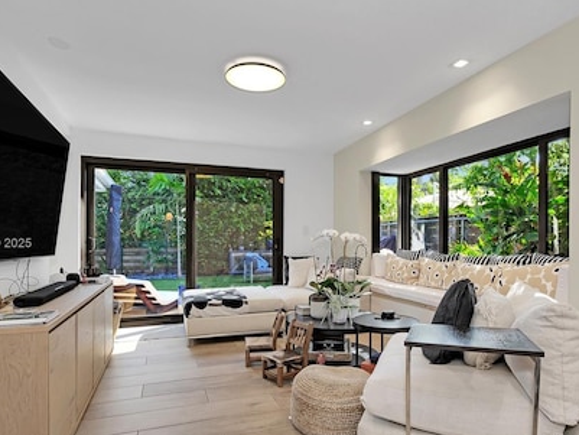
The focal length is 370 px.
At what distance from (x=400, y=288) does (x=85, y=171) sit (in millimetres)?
4269

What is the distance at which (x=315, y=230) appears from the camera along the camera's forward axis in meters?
5.97

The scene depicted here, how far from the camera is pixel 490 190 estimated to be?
401 cm

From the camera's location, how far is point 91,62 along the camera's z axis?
10.1 ft

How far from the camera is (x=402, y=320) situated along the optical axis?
8.83 feet

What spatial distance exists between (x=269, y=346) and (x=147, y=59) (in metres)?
2.57

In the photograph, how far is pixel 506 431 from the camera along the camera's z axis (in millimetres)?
1346

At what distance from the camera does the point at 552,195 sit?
324cm

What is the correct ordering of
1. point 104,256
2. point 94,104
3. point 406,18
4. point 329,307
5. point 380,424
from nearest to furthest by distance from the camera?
1. point 380,424
2. point 406,18
3. point 329,307
4. point 94,104
5. point 104,256

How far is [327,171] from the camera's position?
6087 millimetres

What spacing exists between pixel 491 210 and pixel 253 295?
2890mm

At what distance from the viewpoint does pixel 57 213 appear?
3.05 metres

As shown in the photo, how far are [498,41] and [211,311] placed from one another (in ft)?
11.7

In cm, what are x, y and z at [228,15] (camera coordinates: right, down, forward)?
(-36, -123, 238)

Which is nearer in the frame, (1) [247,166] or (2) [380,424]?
(2) [380,424]

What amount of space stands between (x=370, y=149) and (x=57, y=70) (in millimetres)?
3465

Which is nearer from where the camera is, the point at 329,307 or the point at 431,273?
the point at 329,307

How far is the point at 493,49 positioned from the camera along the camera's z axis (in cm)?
271

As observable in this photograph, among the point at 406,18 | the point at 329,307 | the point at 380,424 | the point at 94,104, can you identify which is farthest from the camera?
the point at 94,104

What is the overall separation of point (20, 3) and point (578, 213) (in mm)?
3625

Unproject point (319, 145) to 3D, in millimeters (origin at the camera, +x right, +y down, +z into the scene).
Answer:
(477, -1052, 5548)

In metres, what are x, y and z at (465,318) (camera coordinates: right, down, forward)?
(0.84, 0.48, 1.66)

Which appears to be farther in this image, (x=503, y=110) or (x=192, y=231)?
(x=192, y=231)
